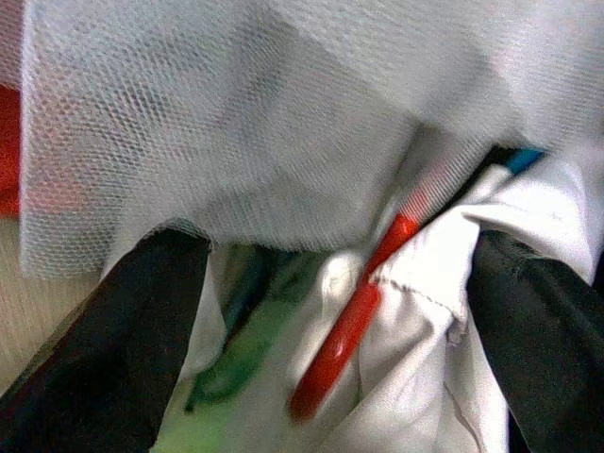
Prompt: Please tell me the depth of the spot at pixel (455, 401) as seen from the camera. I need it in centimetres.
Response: 10.3

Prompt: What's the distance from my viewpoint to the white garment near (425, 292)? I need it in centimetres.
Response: 9.1

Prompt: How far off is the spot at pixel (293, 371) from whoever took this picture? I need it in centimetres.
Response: 10.5

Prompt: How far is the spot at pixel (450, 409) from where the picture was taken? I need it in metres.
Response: 0.103

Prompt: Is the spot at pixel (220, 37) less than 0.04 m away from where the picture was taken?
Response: No

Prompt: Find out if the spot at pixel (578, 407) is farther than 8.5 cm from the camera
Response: No

